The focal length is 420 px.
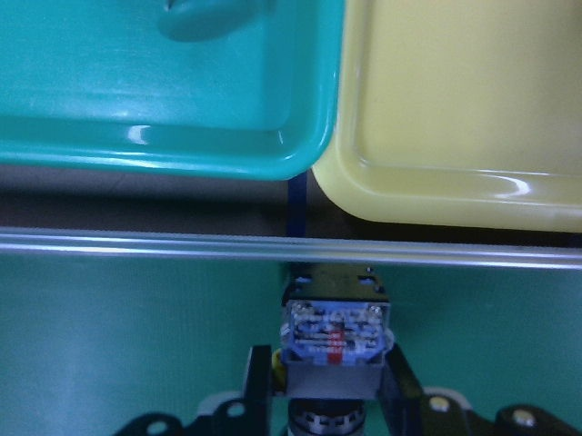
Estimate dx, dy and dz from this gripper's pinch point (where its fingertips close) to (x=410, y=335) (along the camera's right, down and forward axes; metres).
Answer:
(0.036, -0.010, 0.013)

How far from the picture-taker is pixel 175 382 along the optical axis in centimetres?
17.7

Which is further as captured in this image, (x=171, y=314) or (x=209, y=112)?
(x=209, y=112)

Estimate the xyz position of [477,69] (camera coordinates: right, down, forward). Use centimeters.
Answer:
(9.3, -7.5, 21.2)

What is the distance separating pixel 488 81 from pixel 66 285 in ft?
0.710

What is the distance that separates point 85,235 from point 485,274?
0.163 m

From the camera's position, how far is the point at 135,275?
0.165m

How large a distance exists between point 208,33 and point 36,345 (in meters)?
0.155

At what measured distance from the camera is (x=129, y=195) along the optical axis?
0.227 m

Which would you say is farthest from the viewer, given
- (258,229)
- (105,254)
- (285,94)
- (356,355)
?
(258,229)

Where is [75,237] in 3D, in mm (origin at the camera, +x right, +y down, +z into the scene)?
(-89, 8, 174)

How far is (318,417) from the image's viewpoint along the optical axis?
13.3 centimetres

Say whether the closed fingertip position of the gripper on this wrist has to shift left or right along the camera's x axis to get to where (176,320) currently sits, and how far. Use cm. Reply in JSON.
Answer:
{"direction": "left", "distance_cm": 5.8}

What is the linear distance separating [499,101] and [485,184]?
4.4 centimetres

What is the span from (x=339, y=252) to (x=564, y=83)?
0.153 metres

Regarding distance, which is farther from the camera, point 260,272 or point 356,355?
point 260,272

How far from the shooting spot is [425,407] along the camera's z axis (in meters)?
0.110

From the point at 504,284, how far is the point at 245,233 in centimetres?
12.9

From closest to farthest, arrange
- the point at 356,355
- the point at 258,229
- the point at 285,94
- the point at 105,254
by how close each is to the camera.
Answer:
the point at 356,355 → the point at 105,254 → the point at 285,94 → the point at 258,229

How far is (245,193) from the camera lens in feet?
0.746

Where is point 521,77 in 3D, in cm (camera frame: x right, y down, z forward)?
(11.6, -7.1, 21.4)

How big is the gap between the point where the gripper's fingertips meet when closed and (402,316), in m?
0.039

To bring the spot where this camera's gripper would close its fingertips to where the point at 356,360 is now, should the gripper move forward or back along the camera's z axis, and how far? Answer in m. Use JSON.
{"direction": "back", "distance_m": 0.026}

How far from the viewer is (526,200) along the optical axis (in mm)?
204

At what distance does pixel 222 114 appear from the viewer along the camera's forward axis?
213 millimetres

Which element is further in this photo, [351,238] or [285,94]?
[351,238]

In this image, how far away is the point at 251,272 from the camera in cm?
16.5
